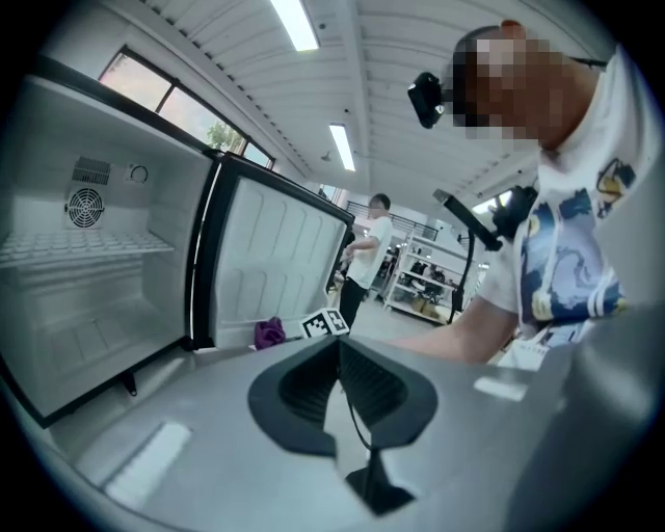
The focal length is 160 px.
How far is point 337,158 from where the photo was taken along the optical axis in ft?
9.624

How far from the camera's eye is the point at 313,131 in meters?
2.204

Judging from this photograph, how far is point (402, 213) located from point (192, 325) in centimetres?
469.5

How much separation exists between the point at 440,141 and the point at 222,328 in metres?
2.628

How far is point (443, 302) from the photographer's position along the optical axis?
310.8cm

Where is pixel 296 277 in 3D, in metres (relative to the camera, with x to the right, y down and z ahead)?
(-0.103, 0.051, 0.427)

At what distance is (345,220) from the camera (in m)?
0.470

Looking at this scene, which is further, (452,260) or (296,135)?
(452,260)

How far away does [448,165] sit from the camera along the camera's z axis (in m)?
1.861

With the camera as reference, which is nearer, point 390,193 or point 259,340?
point 259,340

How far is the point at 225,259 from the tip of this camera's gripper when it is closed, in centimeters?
28.7

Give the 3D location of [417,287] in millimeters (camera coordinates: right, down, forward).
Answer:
(1900, 635, 3303)

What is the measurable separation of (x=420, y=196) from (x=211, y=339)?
4.129 metres

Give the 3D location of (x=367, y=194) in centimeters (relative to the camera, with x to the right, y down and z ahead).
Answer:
(89.4, -173.5, 397.0)

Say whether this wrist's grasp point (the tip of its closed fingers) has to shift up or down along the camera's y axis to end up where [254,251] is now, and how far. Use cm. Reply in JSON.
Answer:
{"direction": "up", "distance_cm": 7.0}

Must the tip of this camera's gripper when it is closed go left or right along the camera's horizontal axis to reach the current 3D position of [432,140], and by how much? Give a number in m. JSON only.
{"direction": "right", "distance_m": 1.277}

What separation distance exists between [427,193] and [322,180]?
2631 millimetres

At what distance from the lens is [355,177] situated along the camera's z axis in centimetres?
351.0

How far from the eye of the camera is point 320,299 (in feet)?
1.625

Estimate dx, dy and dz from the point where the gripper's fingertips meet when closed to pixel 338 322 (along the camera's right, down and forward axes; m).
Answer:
(0.002, 0.088, 0.225)

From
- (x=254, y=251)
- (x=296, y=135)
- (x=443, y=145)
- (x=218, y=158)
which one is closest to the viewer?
(x=218, y=158)

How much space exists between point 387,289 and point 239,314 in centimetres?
362.3

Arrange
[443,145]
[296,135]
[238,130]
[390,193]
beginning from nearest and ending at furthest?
1. [443,145]
2. [238,130]
3. [296,135]
4. [390,193]

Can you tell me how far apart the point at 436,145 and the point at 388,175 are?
1.344 metres

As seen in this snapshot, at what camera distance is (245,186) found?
26.0 centimetres

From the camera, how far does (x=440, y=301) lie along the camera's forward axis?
3.132 metres

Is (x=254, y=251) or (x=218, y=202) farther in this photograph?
(x=254, y=251)
